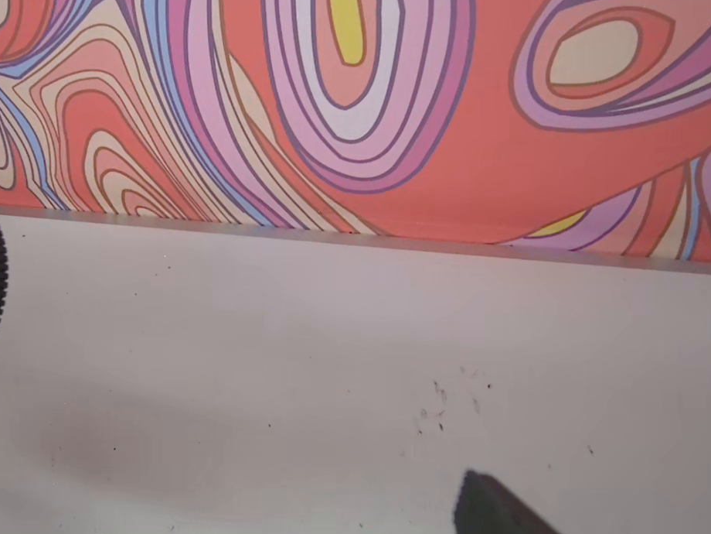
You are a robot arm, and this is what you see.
So how far away from us is the spot at pixel (511, 149) in this picture? I need it in centimetres.
approximately 54.6 cm

Which object has the greater depth, the spot at pixel (292, 217) or the spot at pixel (705, 425)?
the spot at pixel (292, 217)

How far back from the lens is the spot at pixel (602, 505)? I need it in centimetres.
approximately 41.9 cm

